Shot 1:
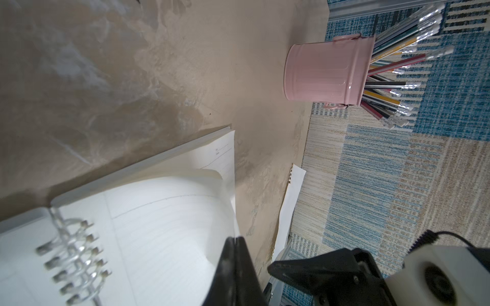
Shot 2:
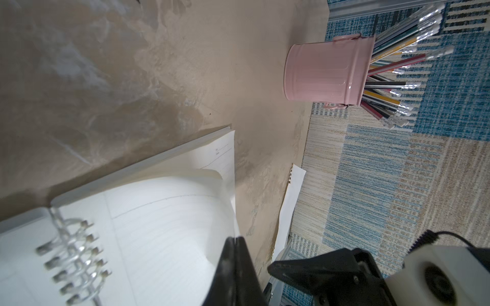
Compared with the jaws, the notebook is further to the left in the image.
